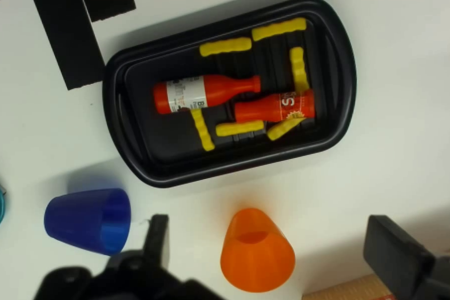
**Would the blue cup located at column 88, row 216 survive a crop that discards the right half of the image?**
Yes.

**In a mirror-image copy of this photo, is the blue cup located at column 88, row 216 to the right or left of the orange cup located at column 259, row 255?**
Right.

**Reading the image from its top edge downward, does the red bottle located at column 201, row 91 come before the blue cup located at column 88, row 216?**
Yes.

